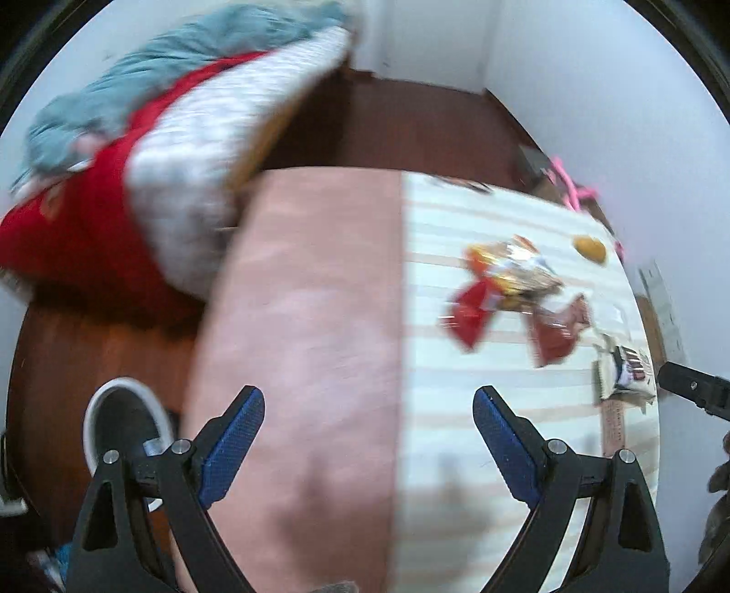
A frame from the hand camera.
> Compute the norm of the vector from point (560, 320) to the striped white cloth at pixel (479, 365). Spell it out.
eleven centimetres
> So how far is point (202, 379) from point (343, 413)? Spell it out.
fourteen centimetres
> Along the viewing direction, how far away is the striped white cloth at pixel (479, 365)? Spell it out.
twenty-five centimetres
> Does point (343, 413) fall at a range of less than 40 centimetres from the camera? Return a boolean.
true
